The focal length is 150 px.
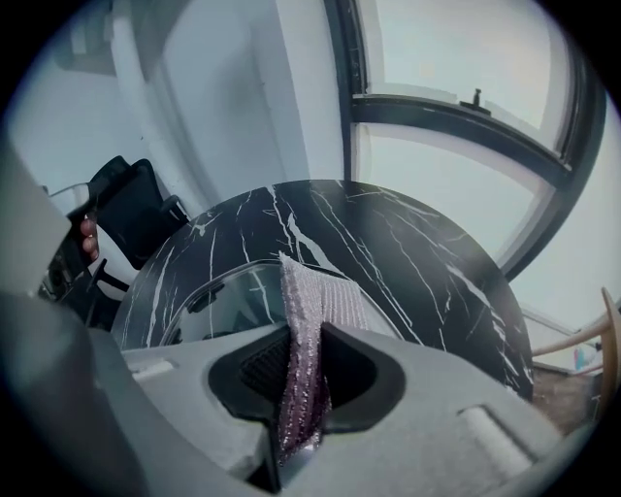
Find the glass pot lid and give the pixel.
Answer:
(218, 303)

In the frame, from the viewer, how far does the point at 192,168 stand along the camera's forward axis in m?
0.671

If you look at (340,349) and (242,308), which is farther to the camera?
(242,308)

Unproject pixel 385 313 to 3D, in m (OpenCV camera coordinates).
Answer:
(0.081, 0.072, 0.143)

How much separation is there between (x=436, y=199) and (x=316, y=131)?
567 millimetres

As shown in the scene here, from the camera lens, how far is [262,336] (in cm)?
7.4

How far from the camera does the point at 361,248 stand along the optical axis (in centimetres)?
20.8

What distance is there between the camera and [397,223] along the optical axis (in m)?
0.231

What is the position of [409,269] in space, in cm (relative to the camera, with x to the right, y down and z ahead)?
(13.0, 2.9, 17.2)

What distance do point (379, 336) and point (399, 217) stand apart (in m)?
0.231

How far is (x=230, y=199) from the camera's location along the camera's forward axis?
1.329ft

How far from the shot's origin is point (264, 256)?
225 mm

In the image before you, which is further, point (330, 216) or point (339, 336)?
point (330, 216)

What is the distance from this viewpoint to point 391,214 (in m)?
0.249

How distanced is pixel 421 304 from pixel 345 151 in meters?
0.579

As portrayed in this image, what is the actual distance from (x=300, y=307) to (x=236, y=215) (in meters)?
0.313

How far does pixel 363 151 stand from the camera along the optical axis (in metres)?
0.547

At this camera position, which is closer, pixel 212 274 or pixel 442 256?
pixel 442 256

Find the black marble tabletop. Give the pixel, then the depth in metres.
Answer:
(388, 243), 0.207 metres
